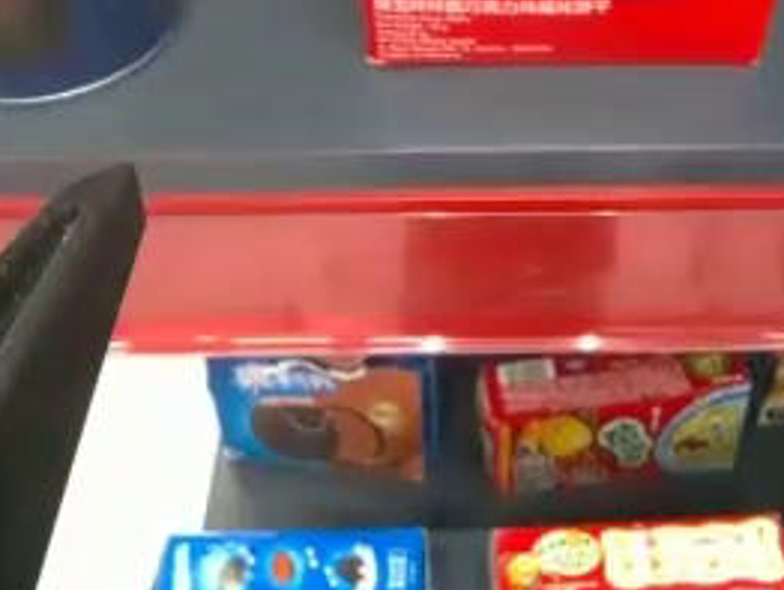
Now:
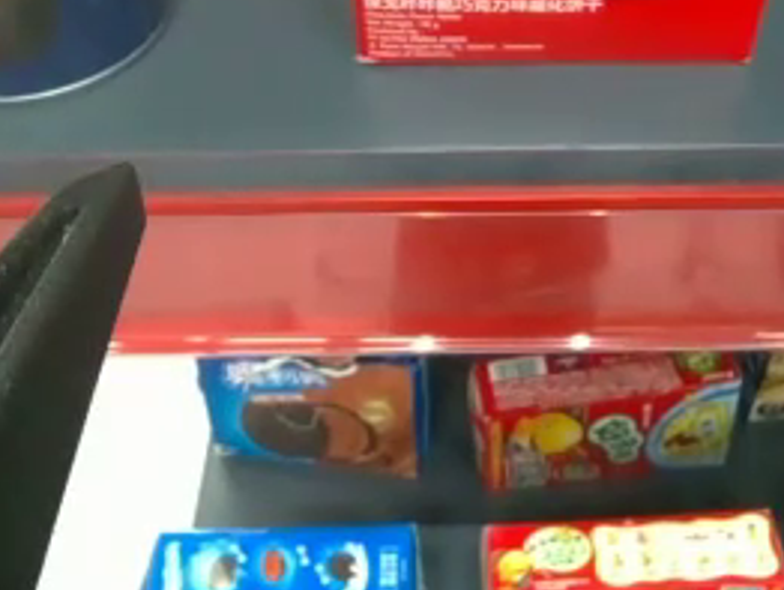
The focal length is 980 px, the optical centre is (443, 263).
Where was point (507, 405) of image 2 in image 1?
[515, 409]
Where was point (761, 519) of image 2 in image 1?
[770, 523]
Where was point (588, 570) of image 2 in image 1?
[597, 573]
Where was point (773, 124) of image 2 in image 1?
[781, 125]
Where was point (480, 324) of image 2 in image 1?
[488, 325]
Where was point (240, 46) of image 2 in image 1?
[251, 48]
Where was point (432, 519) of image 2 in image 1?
[441, 522]
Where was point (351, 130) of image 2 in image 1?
[361, 131]
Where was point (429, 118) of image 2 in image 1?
[438, 119]
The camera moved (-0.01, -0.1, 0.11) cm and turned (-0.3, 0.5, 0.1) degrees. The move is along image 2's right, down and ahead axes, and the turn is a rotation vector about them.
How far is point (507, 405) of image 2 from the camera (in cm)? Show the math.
In image 1: (515, 409)
Lens distortion: small
With the camera's turn undone = (515, 409) rotated by (0.3, -0.5, -0.1) degrees = (507, 404)
Disparity in y = 404 - 405 = -1 px, too small to triangulate
Depth ≈ 56.5 cm
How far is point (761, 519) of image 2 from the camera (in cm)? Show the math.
In image 1: (770, 523)
Lens distortion: small
With the camera's turn undone = (770, 523) rotated by (0.3, -0.5, -0.1) degrees = (761, 516)
Disparity in y = 516 - 519 = -3 px, too small to triangulate
Depth ≈ 51.2 cm
